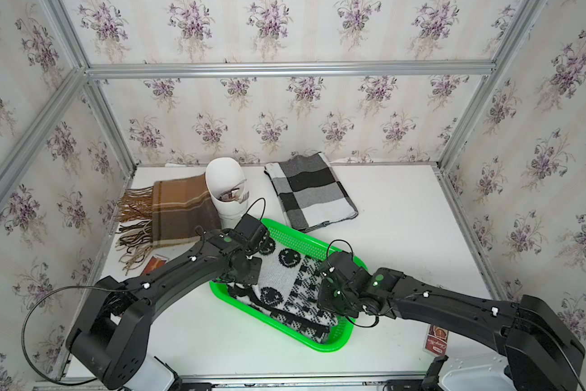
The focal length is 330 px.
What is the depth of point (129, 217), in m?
1.07
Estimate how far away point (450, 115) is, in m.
1.11
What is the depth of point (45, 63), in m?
0.82
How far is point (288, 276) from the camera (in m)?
0.89
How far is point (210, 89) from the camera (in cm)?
104.1
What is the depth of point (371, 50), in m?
0.96
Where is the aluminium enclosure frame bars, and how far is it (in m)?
(92, 72), 0.955 m
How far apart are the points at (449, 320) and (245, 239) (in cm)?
38.9
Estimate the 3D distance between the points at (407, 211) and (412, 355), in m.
0.45
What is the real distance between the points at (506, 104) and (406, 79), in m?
0.29
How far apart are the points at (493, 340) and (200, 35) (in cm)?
94.7
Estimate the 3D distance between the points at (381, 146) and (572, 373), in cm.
89.9
